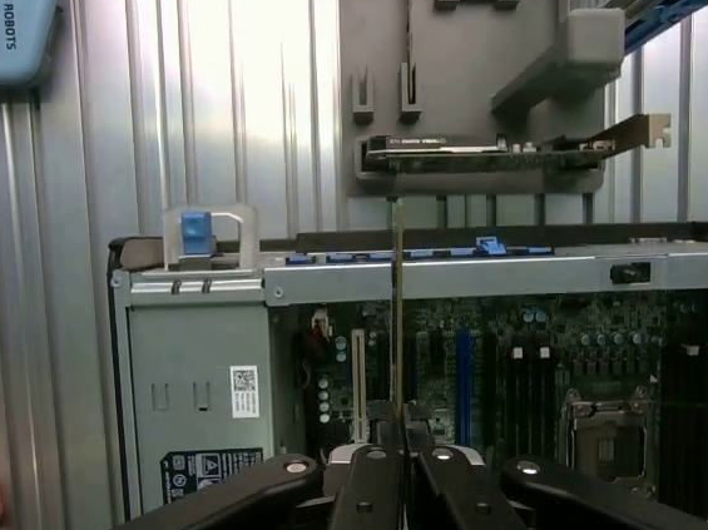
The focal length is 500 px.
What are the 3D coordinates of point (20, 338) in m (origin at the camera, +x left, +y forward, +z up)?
(0.269, 0.400, -0.060)

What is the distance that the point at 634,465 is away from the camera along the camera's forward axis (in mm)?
387

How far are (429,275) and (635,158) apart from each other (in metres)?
0.27

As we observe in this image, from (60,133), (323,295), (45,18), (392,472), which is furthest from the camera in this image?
(60,133)

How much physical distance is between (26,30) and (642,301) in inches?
19.54

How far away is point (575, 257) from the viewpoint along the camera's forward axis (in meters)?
0.23

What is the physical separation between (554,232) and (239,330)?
262 mm

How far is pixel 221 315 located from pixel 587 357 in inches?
11.54

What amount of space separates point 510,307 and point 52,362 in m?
0.37

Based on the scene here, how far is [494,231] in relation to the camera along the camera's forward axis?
38.2cm

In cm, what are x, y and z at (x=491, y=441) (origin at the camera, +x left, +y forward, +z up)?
(-11.0, 38.7, -14.1)

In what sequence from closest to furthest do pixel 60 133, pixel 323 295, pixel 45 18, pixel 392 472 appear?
pixel 392 472, pixel 323 295, pixel 45 18, pixel 60 133

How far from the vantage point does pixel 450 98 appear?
38.0cm

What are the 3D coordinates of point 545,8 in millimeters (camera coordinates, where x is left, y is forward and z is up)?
(-148, 376, 199)

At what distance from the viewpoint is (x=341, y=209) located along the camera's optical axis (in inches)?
15.40

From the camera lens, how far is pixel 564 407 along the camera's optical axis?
1.266ft

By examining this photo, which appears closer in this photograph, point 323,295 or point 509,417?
point 323,295

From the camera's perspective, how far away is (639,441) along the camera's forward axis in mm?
386

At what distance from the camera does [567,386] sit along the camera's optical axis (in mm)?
386

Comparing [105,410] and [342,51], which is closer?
[342,51]

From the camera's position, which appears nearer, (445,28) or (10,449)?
(445,28)

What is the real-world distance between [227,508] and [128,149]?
0.37 metres

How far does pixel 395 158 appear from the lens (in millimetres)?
319
